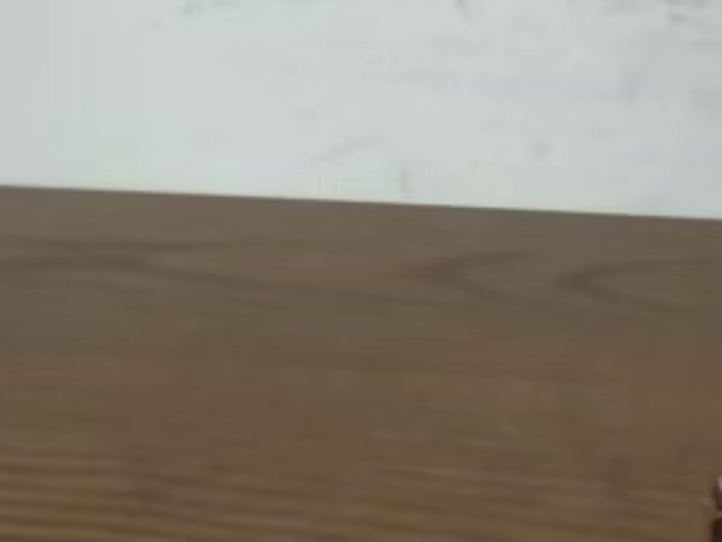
<question>Which one is more in the foreground, the spot at pixel (659, 253) or the spot at pixel (53, 363)?</question>
<answer>The spot at pixel (53, 363)</answer>
<question>How far are the spot at pixel (153, 330) and the spot at pixel (239, 136) from each other in metres?</question>
<answer>0.182 metres</answer>
<question>Depth of the spot at pixel (239, 136) from the viewer in metres?</question>
<answer>0.618 metres</answer>
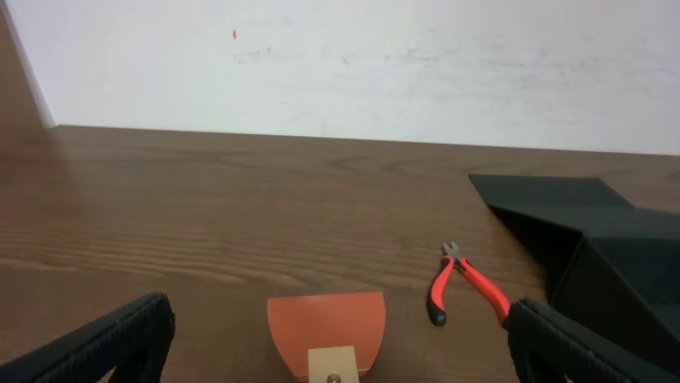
<question>Which one is more in the foreground, the spot at pixel (287, 243) or the spot at pixel (562, 310)?</question>
<answer>The spot at pixel (562, 310)</answer>
<question>How far are the spot at pixel (562, 310) and the spot at pixel (287, 243) from each other in metres?</question>
<answer>0.264 metres</answer>
<question>Depth of the spot at pixel (134, 259) from the viewer in metres?</question>
<answer>0.346 metres</answer>
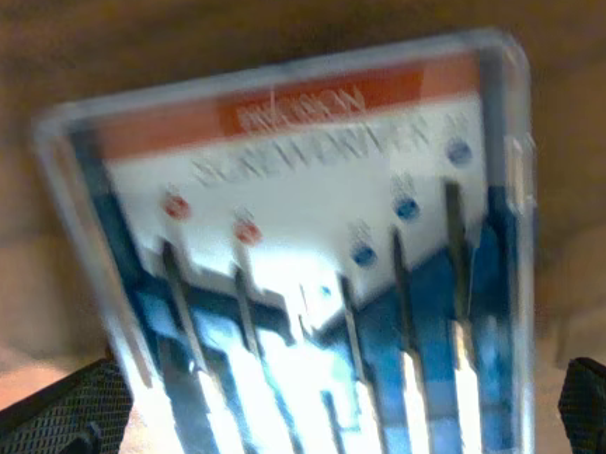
<question>How far are the spot at pixel (264, 313) and the spot at pixel (194, 180) from each other in metres?</question>
<answer>0.028 metres</answer>
<question>Depth of the spot at pixel (340, 67) from the viewer in metres?</question>
<answer>0.074 metres</answer>
